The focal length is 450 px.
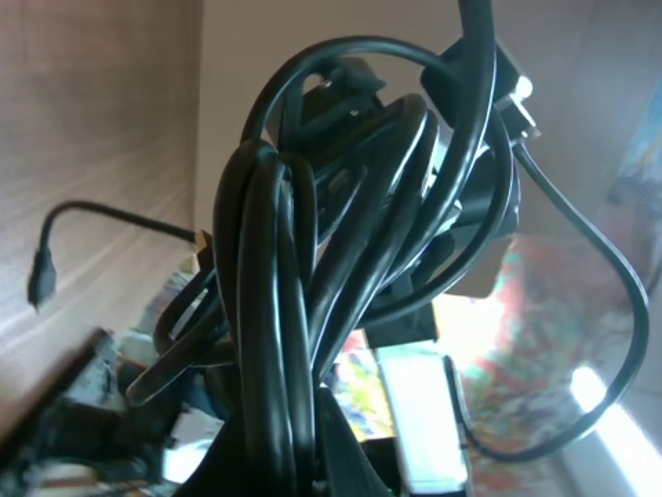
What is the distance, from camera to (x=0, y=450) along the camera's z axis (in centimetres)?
42.1

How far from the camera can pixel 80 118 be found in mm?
465

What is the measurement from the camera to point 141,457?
0.45 metres

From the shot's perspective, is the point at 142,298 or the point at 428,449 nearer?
the point at 428,449

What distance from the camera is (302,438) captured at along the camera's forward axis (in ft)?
0.22

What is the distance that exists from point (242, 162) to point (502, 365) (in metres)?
3.17

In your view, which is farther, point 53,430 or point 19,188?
point 53,430

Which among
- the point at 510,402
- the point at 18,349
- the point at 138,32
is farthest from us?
the point at 510,402

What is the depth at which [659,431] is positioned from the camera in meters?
2.57

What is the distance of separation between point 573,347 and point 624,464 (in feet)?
2.14

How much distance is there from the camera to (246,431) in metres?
0.07

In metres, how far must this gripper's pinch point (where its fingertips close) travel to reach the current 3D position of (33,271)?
0.44

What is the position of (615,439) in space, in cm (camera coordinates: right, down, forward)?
(156.3, 105.5, 260.0)

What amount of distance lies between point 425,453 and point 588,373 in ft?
9.58

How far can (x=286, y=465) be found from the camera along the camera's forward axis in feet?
0.21

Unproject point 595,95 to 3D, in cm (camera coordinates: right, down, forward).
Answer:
(45.2, -26.3, 81.0)

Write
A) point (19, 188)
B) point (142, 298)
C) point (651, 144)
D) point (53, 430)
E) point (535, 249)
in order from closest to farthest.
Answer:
point (19, 188), point (53, 430), point (142, 298), point (651, 144), point (535, 249)

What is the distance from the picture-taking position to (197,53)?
2.577ft

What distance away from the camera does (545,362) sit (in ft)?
9.59

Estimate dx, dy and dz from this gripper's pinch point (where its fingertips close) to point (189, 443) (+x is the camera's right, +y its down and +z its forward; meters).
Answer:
(-0.138, 0.171, 0.360)

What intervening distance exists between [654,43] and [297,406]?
0.95 meters

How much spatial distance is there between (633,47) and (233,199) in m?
0.92

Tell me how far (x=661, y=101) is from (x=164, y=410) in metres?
2.58

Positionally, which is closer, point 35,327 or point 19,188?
point 19,188

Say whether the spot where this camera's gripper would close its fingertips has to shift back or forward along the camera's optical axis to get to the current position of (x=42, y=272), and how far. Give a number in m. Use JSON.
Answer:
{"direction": "forward", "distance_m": 0.348}

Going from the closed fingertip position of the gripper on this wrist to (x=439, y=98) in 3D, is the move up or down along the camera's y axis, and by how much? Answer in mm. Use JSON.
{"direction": "up", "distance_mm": 118}

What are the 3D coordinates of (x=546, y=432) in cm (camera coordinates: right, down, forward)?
(144.6, 124.3, 313.8)
